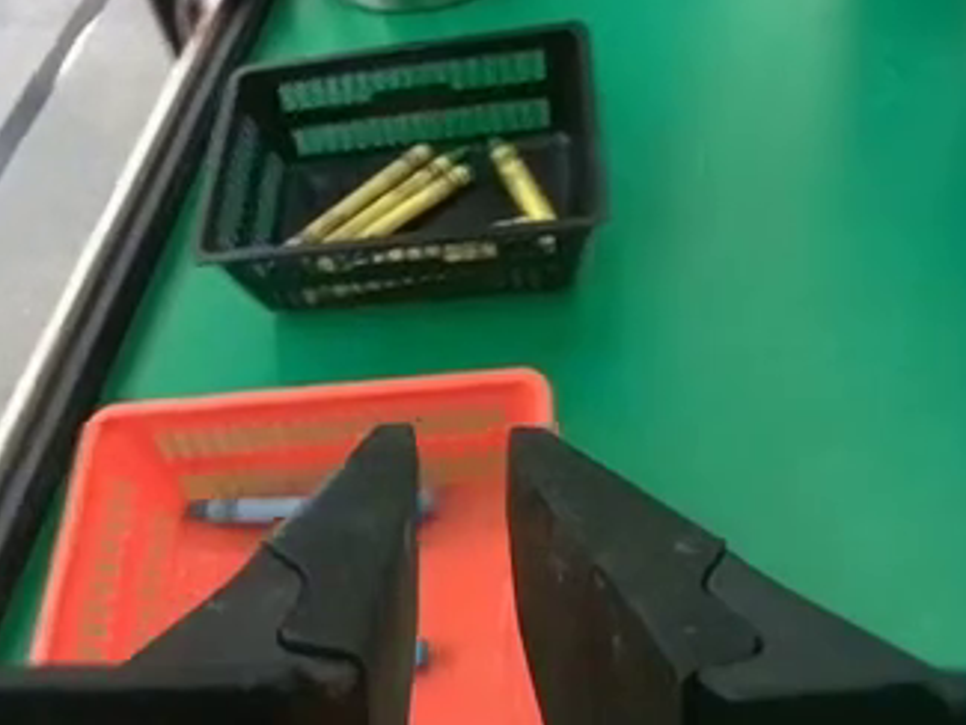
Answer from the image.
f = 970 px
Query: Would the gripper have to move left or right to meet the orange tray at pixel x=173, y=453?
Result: Left
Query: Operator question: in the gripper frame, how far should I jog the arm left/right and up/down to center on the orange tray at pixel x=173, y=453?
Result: 3.2 inches to the left, 4.2 inches down
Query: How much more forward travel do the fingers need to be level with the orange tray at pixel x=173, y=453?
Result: 7.8 inches
